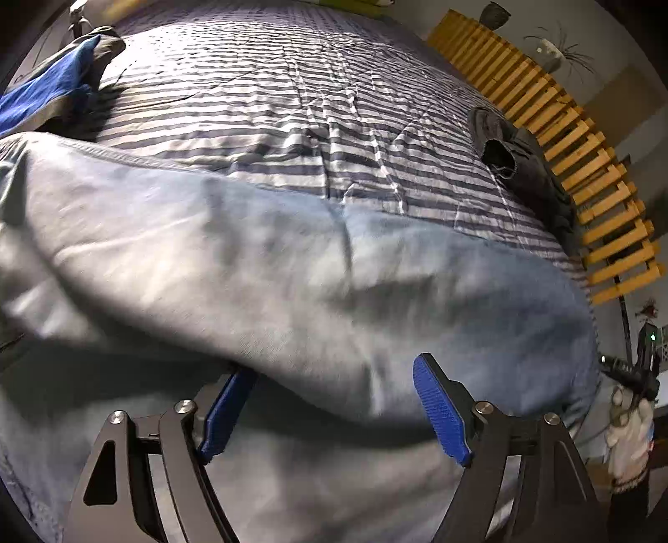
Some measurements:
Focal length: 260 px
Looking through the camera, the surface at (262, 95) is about 22 centimetres away.
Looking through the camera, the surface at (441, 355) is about 15 centimetres away.
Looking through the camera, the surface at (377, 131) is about 26 centimetres away.
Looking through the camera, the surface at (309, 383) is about 12 centimetres away.
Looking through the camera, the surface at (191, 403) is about 7 centimetres away.
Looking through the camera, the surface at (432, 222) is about 23 centimetres away.
